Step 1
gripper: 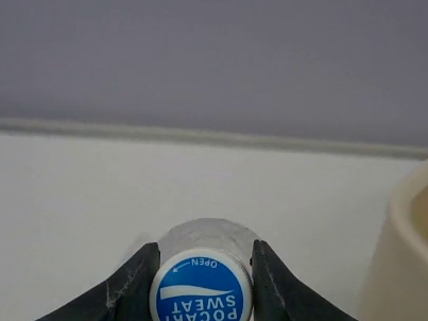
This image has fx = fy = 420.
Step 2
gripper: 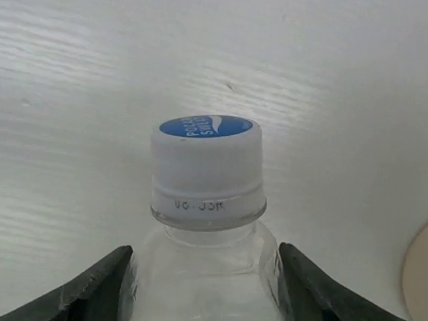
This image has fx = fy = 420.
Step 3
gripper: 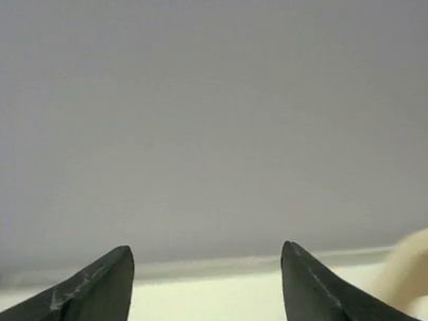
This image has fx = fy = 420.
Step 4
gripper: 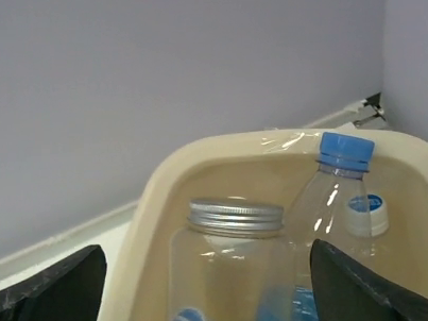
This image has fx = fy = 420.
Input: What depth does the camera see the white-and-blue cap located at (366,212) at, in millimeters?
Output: 263
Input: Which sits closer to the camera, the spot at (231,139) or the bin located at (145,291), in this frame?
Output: bin located at (145,291)
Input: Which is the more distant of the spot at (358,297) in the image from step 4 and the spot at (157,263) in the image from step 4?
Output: spot at (157,263) in the image from step 4
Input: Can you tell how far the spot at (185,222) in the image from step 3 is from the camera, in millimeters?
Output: 718
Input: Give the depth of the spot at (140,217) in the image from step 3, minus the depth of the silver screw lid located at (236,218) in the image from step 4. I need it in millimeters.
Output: 449
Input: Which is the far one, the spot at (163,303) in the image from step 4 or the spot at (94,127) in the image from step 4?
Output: spot at (94,127) in the image from step 4
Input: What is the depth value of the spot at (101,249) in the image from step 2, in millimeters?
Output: 217
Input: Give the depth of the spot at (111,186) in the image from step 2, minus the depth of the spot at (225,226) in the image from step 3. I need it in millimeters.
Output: -490
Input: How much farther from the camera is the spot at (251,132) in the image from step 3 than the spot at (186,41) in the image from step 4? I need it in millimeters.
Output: 86
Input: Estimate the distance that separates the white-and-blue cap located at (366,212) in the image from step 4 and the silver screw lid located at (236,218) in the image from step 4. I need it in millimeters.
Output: 85
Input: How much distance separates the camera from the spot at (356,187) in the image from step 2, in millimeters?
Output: 235
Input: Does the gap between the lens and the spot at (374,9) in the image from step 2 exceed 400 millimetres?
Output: no
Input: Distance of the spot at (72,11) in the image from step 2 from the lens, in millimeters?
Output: 194
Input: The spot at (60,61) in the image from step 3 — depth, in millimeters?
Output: 570
